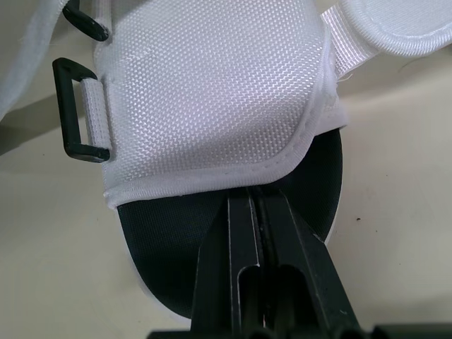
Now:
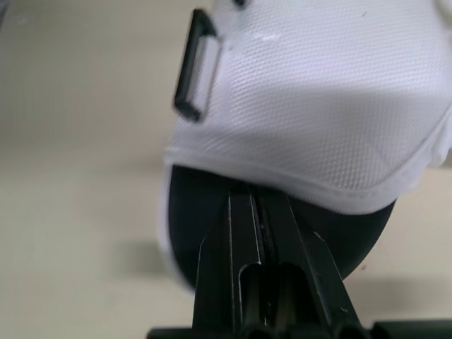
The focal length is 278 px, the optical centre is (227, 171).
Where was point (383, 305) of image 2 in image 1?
[356, 262]
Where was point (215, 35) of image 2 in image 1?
[93, 75]
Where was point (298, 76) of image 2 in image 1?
[182, 83]
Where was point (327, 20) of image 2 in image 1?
[195, 27]
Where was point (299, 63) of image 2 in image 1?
[180, 71]
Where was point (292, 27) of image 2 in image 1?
[166, 44]
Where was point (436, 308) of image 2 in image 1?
[410, 247]
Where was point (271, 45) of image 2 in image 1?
[151, 65]
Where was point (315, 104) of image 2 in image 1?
[203, 101]
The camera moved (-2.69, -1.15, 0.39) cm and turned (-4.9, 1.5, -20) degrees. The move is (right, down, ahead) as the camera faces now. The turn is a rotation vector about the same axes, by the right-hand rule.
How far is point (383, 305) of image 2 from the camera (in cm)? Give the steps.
Same point in image 1: (356, 262)
Lens distortion: small
Without the rotation = (356, 262) rotated by (4.9, -1.5, 20) degrees = (311, 271)
Parallax in x = 311 - 383 = -72 px
Pixels from centre = 311 - 227 = 84 px
Depth = (focal length × move right - pixels from centre × move ahead) / parallax = (278 × (-2.69) - 84 × 0.39) / (-72) = (-747.82 - 32.76) / (-72) = -780.58 / (-72) = 10.8 cm
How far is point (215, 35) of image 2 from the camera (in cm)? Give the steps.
Same point in image 1: (93, 75)
Lens distortion: small
Without the rotation = (93, 75) rotated by (4.9, -1.5, 20) degrees = (126, 2)
Parallax in x = 126 - 215 = -89 px
Pixels from centre = 126 - 227 = -101 px
Depth = (focal length × move right - pixels from centre × move ahead) / parallax = (278 × (-2.69) - (-101) × 0.39) / (-89) = (-747.82 - (-39.39)) / (-89) = -708.43 / (-89) = 8.0 cm
